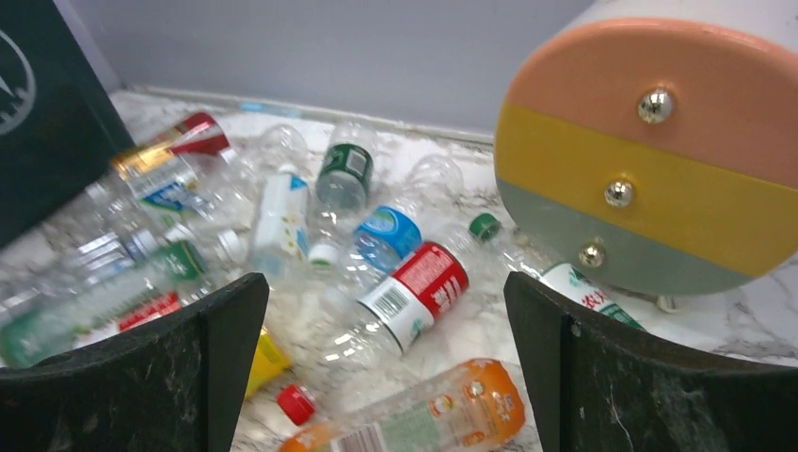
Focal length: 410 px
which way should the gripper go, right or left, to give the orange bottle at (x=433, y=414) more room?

left

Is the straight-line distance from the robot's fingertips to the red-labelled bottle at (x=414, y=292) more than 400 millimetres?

No.

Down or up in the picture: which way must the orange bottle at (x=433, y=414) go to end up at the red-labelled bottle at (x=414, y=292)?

up

